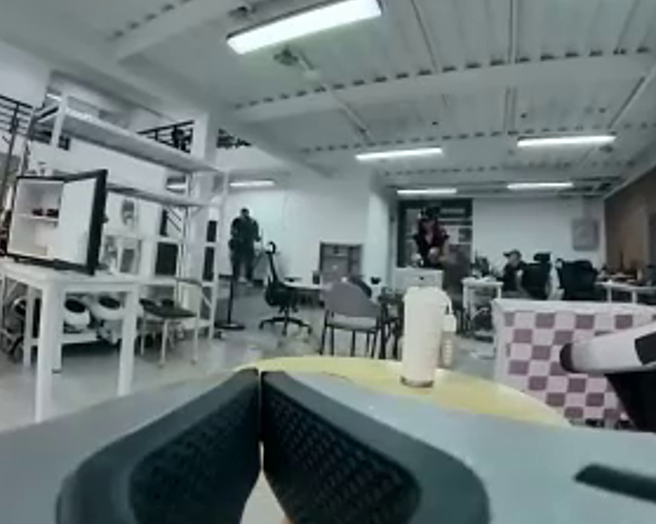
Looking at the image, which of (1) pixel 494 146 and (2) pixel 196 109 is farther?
(1) pixel 494 146

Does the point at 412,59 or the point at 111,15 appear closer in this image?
the point at 111,15

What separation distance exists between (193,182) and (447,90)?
2964 mm

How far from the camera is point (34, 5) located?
1812 millimetres

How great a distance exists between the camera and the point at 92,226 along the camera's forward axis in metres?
1.27

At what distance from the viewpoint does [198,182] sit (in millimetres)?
3848

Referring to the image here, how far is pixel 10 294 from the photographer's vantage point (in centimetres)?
210.5

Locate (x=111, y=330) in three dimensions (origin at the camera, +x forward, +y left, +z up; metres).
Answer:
(2.493, 1.674, -0.597)

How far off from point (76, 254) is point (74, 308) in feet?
4.82

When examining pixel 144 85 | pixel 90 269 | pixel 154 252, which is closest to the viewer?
pixel 90 269

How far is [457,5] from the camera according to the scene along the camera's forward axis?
228.8cm

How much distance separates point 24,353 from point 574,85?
549.1 centimetres

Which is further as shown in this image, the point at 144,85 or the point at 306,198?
the point at 306,198

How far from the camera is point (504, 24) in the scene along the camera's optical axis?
96.55 inches

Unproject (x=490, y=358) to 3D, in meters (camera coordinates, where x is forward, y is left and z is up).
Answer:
(3.760, -1.720, -1.037)

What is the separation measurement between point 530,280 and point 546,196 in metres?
1.26

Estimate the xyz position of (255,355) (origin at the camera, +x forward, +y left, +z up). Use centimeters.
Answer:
(326.2, 65.4, -88.8)

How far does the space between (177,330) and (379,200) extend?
10.363 feet

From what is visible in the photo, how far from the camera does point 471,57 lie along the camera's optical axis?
2997mm

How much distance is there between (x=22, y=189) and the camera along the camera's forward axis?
148.7cm

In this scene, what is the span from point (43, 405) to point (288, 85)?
3745 mm

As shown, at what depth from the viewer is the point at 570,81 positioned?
9.495 feet

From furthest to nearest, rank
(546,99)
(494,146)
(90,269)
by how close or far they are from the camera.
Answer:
(494,146) > (546,99) > (90,269)
